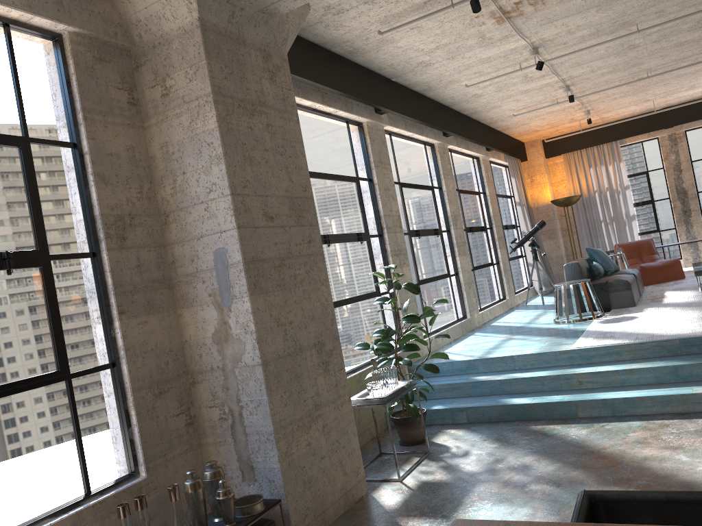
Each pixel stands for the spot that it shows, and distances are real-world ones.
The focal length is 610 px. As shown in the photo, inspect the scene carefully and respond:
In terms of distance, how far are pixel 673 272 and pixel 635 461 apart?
7.13m

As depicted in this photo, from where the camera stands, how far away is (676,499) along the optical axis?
170 centimetres

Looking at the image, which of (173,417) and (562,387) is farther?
(562,387)

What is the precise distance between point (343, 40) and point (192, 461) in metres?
3.88

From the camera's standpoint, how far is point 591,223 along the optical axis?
12.8m

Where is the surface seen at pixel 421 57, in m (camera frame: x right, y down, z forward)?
(0.76, -2.19, 6.47)

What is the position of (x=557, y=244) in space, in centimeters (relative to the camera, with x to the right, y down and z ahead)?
(436, -40, 1286)

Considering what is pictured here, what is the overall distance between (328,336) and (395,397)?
30.3 inches

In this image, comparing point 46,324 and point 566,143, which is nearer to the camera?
point 46,324

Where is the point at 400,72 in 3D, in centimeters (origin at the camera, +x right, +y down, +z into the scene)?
(55, -214, 682)

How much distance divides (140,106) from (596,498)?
10.9 feet

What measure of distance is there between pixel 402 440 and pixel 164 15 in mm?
3725

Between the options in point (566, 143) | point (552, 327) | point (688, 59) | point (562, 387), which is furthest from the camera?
point (566, 143)

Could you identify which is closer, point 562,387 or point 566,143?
point 562,387

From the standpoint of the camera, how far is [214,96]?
3541 mm

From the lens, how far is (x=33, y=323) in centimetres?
302

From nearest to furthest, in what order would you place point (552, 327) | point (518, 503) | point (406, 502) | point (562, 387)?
point (518, 503), point (406, 502), point (562, 387), point (552, 327)

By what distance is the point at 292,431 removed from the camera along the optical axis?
3.64 metres

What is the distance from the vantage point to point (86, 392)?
3211 mm

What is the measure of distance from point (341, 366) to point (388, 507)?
97 cm

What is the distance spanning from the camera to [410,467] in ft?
14.9

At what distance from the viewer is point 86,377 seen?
3223mm

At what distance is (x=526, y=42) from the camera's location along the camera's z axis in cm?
661
